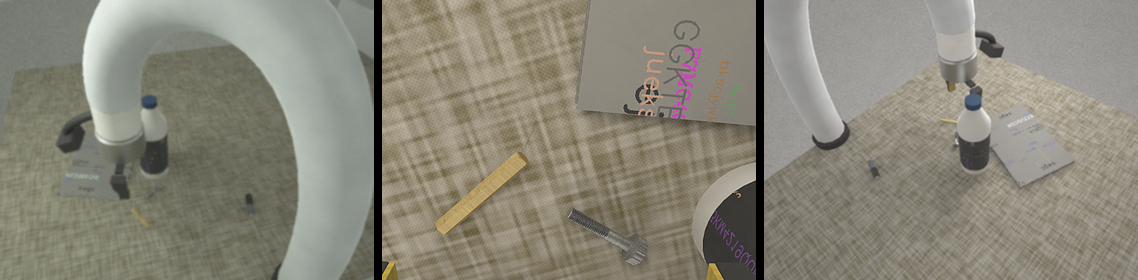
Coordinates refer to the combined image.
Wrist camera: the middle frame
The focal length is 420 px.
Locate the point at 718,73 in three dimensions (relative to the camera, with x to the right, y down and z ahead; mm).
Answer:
(61, -27, 174)

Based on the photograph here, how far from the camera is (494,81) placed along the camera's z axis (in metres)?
0.179

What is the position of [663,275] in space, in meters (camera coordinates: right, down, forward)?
(0.050, 0.071, 0.222)

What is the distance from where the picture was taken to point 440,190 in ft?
0.644

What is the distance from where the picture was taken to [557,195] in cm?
20.1

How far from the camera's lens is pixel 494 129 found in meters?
0.187

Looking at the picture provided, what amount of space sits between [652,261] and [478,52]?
5.37 inches

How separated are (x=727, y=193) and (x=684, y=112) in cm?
4.4

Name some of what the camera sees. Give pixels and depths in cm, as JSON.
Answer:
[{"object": "bolt", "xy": [629, 245], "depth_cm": 20.2}]

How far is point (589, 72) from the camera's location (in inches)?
6.69

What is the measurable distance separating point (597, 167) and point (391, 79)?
0.327 feet

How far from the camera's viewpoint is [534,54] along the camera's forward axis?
0.176 meters

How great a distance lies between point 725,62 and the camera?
172 millimetres

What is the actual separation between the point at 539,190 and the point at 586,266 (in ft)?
0.167

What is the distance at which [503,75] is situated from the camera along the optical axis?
0.586ft
